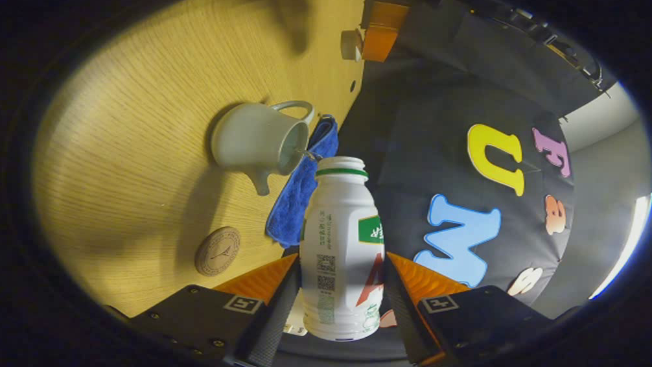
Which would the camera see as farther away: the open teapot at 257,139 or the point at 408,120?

The point at 408,120

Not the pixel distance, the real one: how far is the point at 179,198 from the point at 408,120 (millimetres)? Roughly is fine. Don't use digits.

Eight hundred millimetres

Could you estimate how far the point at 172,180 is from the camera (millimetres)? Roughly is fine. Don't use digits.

One hundred nineteen millimetres

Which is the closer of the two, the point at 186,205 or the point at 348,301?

The point at 348,301

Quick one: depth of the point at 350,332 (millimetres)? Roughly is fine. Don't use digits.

One hundred seven millimetres

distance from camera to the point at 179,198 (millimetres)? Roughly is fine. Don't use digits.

One hundred thirty millimetres

